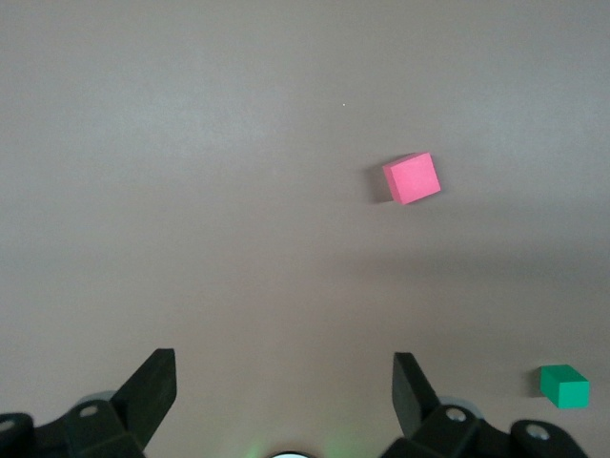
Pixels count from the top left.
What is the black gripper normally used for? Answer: It is used for grasping and holding objects.
camera to point <315, 418> distance pls Answer: 68.2 cm
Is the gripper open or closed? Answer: Open
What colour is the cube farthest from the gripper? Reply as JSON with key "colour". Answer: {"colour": "pink"}
